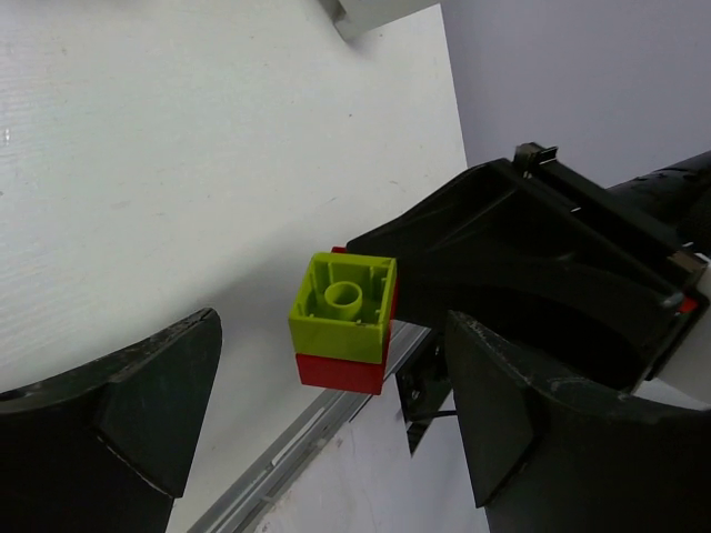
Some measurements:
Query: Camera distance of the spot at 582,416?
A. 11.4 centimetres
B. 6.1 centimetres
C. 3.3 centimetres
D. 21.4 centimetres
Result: B.
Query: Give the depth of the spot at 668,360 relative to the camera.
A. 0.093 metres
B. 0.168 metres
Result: B.
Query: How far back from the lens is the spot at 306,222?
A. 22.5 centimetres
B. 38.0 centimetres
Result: B.
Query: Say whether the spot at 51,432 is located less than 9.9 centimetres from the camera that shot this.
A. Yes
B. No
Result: A.
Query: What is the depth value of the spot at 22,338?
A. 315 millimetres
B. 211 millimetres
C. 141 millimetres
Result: B.
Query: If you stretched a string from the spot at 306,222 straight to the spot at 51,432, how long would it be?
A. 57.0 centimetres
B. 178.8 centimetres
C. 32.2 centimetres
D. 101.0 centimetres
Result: C.
